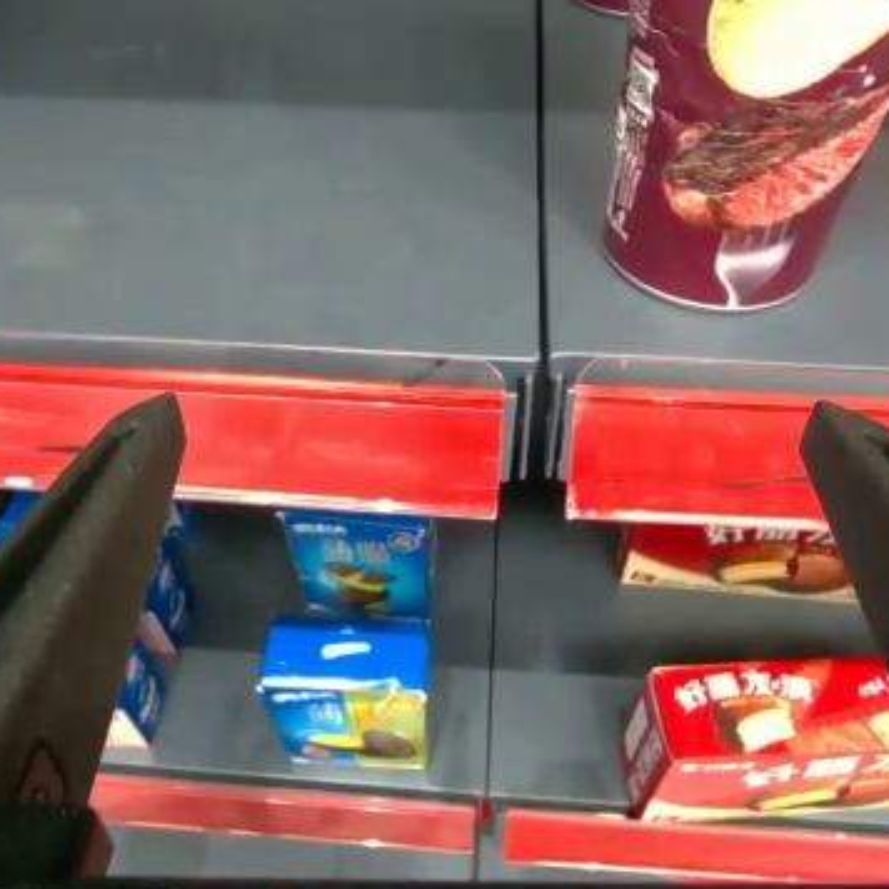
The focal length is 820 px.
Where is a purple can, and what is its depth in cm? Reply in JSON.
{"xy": [762, 76], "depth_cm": 18.6}
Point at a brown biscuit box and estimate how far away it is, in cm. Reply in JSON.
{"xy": [720, 558], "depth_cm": 61.2}
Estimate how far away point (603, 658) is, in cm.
60.5
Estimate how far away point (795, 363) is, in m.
0.223
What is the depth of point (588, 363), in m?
0.227
